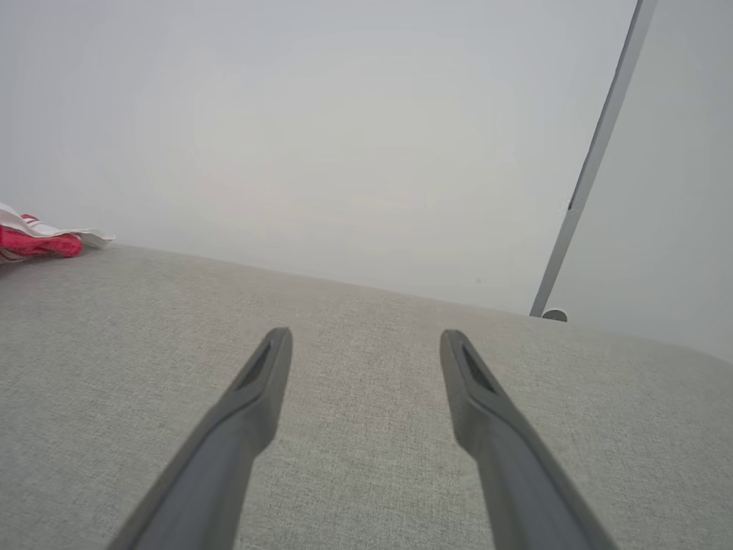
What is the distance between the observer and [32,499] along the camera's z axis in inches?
7.25

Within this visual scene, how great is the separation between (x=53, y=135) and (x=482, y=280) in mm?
834

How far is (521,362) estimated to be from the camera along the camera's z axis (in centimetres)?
33.4

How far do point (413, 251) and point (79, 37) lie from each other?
0.65m

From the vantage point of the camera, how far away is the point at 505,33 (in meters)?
0.51

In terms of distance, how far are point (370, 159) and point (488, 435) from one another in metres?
0.57

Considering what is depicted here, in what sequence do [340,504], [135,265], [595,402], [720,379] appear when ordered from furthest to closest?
1. [135,265]
2. [720,379]
3. [595,402]
4. [340,504]

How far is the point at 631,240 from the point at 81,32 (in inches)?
37.76

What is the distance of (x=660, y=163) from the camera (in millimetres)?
565

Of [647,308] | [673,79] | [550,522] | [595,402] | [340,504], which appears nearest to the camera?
[550,522]

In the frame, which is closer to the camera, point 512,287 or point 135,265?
point 135,265

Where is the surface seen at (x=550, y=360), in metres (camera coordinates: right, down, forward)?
(0.172, 0.080, 0.346)

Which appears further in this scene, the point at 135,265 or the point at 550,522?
the point at 135,265

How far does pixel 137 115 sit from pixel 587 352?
2.496 ft

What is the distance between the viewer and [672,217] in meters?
0.59

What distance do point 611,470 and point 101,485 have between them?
0.31m

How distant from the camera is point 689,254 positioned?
0.60 metres

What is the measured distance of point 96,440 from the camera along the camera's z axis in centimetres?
21.9

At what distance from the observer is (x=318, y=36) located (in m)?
0.55

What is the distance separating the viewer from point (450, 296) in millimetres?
666

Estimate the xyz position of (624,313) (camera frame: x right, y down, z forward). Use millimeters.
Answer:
(465, 69, 667)

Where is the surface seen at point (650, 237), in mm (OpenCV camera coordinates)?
(461, -60, 609)

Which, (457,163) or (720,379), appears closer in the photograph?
(720,379)
